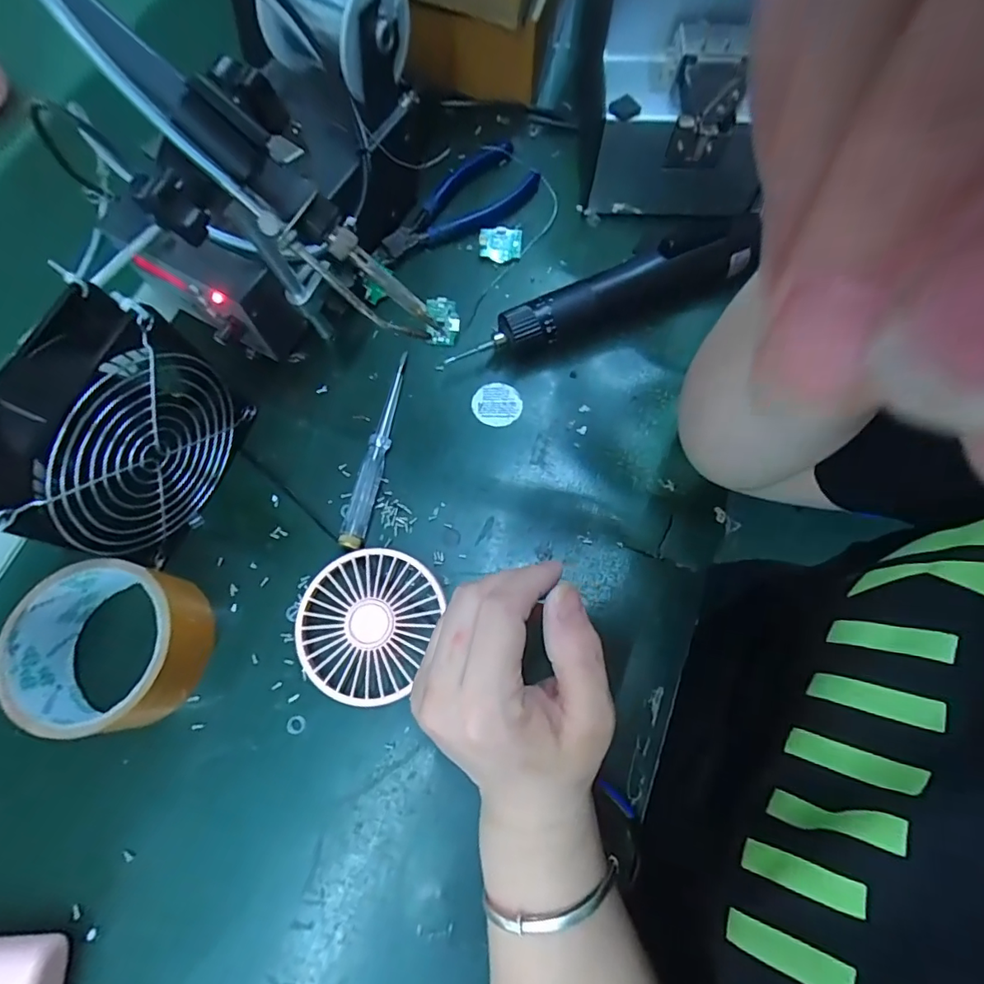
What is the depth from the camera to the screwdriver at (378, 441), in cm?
34.4
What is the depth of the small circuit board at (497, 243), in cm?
39.5
